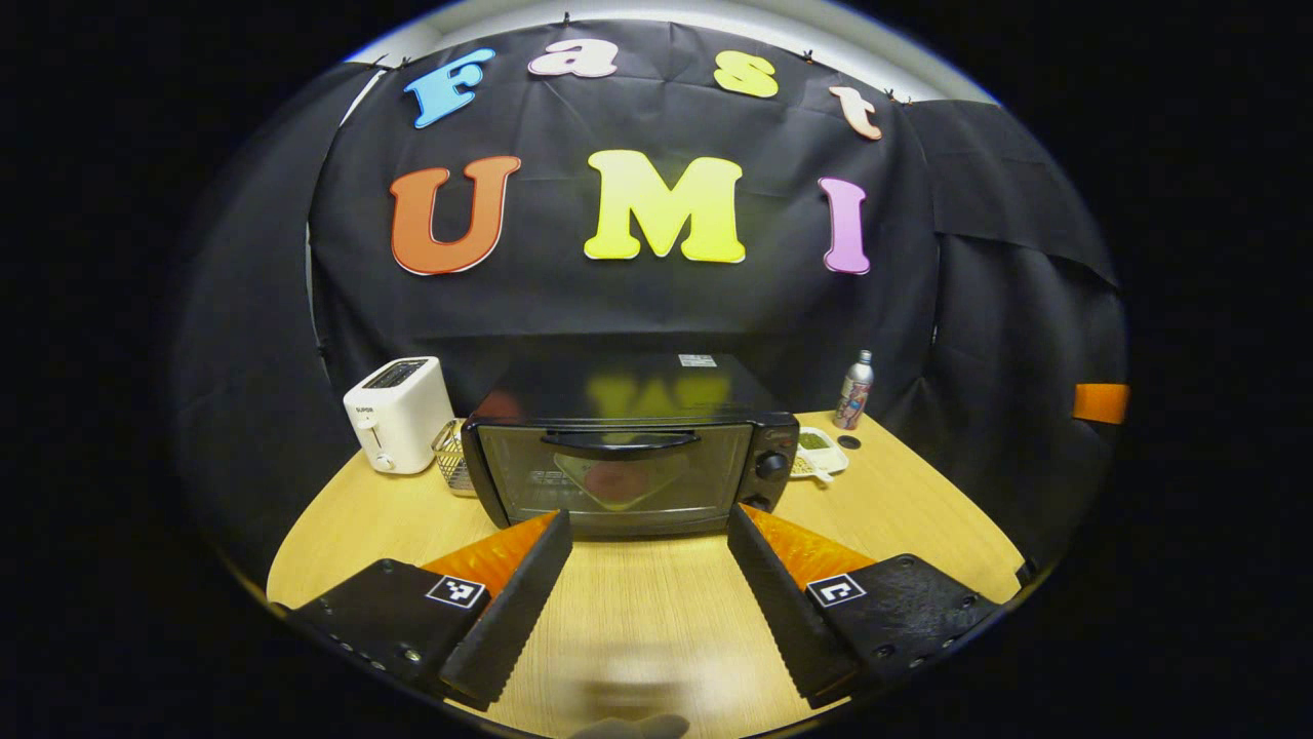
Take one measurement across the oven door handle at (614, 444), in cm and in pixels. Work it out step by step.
Real size ≈ 11.3 cm
Edge pixels: (550, 444), (685, 446)
Size in pixels = √((685 − 550)² + (446 − 444)²) = 135 px
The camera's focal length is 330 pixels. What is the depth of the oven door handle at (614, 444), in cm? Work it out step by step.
Distance = focal length × real size ÷ size in pixels = 330 × 11.3 ÷ 135 = 27.6 cm
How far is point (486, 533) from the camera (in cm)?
32.8
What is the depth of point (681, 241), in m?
0.624
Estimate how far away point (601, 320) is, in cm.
63.7
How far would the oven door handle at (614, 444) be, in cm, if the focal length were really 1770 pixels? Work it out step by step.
Distance = focal length × real size ÷ size in pixels = 1770 × 11.3 ÷ 135 = 148.2 cm
